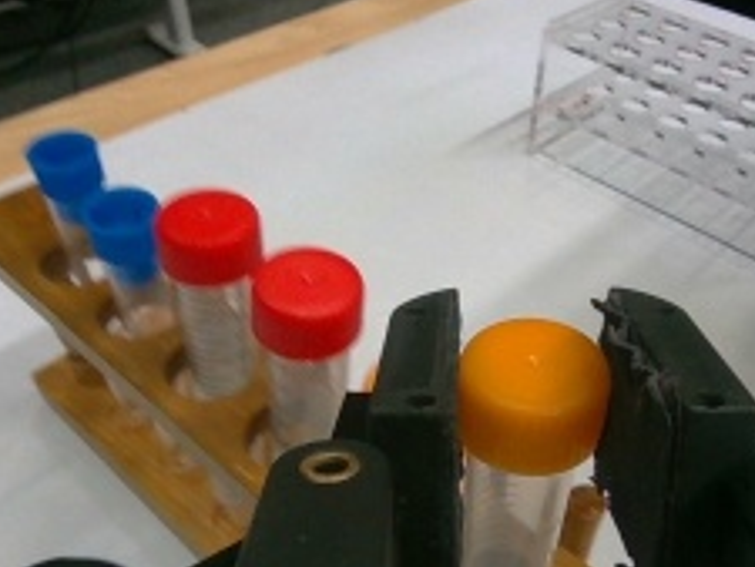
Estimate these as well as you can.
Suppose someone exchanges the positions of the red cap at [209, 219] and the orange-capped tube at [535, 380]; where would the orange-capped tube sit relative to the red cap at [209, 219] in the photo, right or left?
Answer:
Left
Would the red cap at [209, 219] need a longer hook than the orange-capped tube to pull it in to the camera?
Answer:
Yes
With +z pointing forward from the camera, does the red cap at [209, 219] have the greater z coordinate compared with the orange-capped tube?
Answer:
Yes
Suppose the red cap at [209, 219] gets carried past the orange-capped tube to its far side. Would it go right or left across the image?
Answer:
Right
